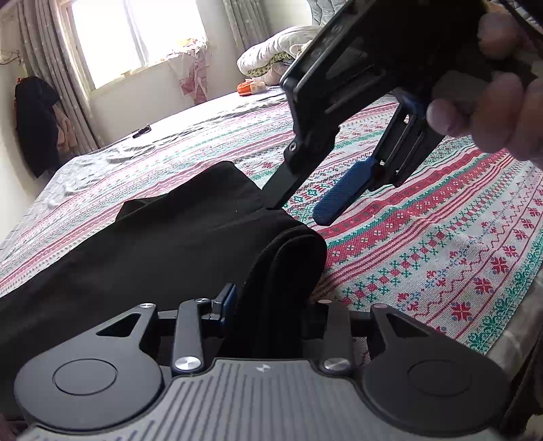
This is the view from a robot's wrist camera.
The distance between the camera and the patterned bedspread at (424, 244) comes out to 7 inches.
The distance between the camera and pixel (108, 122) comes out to 77 inches.
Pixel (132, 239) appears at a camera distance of 11 inches.
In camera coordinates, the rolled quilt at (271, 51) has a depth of 38 inches.
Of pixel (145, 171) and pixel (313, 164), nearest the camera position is pixel (313, 164).
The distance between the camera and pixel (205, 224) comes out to 11 inches.
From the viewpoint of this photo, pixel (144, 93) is 78 inches away.
